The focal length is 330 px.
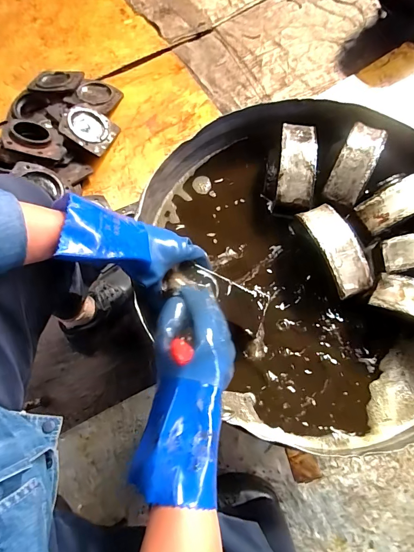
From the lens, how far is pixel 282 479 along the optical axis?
73.2cm

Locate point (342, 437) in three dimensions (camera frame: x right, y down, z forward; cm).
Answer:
(20.0, 23.9, 48.5)

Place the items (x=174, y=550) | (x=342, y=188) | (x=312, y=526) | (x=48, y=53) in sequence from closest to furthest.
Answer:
(x=174, y=550), (x=342, y=188), (x=312, y=526), (x=48, y=53)

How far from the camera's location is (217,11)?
1467 mm

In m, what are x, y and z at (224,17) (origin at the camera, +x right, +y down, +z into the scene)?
(0.074, -1.076, 1.445)

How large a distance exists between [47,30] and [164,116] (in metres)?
0.785

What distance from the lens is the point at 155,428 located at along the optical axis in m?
0.340

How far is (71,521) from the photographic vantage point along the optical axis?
0.402 m

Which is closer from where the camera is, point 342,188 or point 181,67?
point 342,188

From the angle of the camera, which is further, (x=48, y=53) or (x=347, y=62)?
(x=48, y=53)

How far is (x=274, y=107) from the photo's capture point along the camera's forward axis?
629mm

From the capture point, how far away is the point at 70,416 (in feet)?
2.634

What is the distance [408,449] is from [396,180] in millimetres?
614

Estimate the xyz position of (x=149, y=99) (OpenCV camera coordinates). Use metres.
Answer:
(-0.214, -0.649, 1.262)

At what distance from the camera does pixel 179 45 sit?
137.6cm

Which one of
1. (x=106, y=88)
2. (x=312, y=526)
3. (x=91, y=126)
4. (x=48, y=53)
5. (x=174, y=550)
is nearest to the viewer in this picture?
(x=174, y=550)

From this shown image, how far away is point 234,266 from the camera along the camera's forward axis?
1.935ft

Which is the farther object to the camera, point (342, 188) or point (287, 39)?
point (287, 39)

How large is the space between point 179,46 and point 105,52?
0.980 feet

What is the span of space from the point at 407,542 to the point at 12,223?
3.161 ft

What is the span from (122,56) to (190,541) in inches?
62.17

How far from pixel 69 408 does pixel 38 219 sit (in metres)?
0.588

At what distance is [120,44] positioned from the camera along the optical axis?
1.408m
